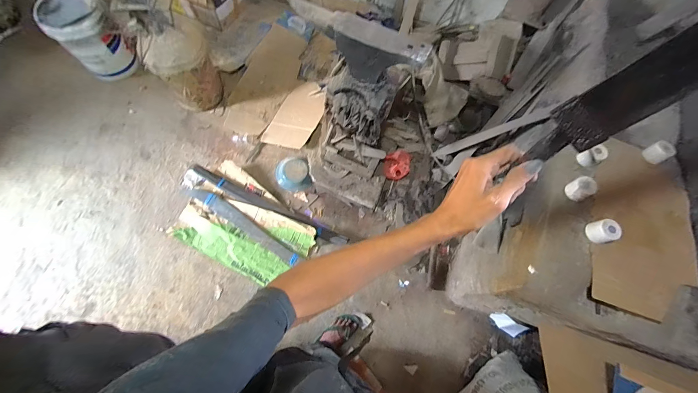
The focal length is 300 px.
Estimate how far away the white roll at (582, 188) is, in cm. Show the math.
Edges: (566, 196), (595, 181)
True size ~ 10.6 cm
Apparent size = sqrt((595 - 566)**2 + (196 - 181)**2) = 33 px
Depth = focal length * true size / apparent size = 300 * 10.6 / 33 = 96.4 cm
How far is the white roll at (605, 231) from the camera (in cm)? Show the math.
Edges: (585, 236), (621, 227)
True size ~ 11.0 cm
Apparent size = sqrt((621 - 585)**2 + (236 - 227)**2) = 37 px
Depth = focal length * true size / apparent size = 300 * 11.0 / 37 = 89.2 cm
